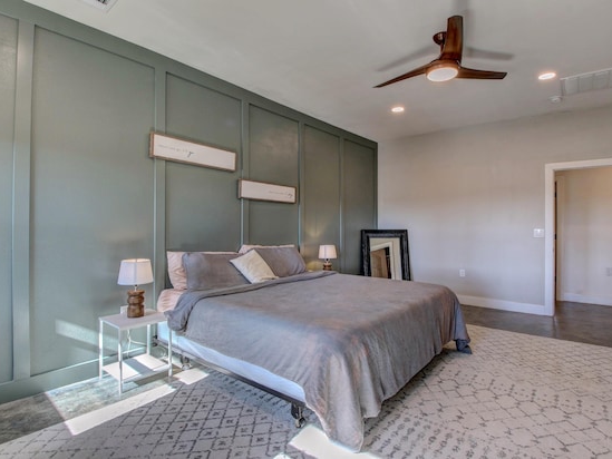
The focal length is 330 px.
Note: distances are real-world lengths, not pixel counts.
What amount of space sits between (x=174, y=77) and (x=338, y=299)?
2.65 m

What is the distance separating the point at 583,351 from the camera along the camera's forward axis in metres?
3.13

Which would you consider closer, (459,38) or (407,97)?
(459,38)

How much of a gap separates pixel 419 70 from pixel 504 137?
3.06 meters

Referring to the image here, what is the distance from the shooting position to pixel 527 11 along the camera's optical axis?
2392 mm

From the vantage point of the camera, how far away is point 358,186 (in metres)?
5.83

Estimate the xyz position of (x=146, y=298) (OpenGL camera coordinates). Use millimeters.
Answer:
(-1448, -625, -3073)

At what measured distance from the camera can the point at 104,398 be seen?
7.84ft

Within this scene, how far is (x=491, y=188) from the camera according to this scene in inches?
197

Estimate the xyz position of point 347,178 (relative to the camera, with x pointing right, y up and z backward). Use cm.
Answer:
(71, 86, -558)

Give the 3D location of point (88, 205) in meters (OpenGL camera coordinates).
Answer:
(-1.75, 0.19, -2.73)

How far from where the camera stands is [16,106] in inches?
95.1

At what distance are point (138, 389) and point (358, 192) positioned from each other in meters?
4.37

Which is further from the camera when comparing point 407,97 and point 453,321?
point 407,97

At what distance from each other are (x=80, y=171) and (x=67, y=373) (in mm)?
1575

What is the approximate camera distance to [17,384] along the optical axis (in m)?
2.38

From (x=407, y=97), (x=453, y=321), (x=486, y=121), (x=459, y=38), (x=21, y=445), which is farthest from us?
(x=486, y=121)

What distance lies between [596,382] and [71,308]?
13.4 ft

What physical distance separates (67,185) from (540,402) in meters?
3.78

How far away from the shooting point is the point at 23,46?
7.99ft

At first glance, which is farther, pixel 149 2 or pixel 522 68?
pixel 522 68

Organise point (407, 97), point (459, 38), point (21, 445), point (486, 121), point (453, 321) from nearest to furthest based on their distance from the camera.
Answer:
point (21, 445), point (459, 38), point (453, 321), point (407, 97), point (486, 121)

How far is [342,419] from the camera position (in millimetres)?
1700
